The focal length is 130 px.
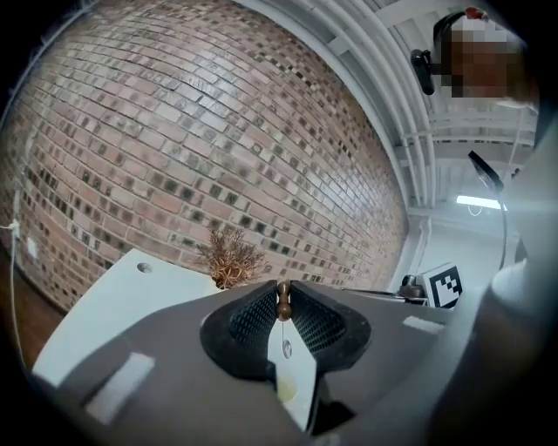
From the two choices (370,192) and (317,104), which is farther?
(370,192)

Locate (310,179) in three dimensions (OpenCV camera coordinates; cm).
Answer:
(16.6, -21.1, 69.1)

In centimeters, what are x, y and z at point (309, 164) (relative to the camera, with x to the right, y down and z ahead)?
(16.0, -29.4, 67.2)

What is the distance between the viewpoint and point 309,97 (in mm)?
602

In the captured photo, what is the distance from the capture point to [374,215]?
1160mm

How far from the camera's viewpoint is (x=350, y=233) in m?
0.969

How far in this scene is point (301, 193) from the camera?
0.673 metres

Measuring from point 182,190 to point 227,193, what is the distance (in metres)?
0.174

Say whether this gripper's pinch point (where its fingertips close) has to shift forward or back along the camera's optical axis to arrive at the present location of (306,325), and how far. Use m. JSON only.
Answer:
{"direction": "back", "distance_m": 0.032}

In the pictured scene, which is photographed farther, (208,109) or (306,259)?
(306,259)

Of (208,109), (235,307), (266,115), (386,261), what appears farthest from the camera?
(386,261)

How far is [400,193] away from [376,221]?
1.056m

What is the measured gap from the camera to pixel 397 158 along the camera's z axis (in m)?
1.374

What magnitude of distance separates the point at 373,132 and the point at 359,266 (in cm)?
134.0

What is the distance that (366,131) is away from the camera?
92.8cm

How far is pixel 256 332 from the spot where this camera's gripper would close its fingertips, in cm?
5.1

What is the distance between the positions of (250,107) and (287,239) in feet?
2.161

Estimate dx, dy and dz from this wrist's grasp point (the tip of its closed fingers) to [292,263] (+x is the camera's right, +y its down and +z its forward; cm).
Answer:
(6.1, 20.3, 61.3)

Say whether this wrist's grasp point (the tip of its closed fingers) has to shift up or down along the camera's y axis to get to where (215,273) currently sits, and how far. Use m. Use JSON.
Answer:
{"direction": "down", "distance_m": 0.104}

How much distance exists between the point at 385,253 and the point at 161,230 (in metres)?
2.348

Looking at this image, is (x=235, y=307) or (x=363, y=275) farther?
(x=363, y=275)

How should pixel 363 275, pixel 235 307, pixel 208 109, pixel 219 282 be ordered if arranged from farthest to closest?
pixel 363 275, pixel 208 109, pixel 219 282, pixel 235 307

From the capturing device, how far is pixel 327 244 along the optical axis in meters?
0.844

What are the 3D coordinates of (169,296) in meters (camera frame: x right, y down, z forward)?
(-0.321, 0.227, 0.281)

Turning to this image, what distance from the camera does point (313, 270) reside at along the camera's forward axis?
82.1 cm

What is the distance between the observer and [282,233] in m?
0.657

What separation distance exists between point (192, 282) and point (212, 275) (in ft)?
0.457
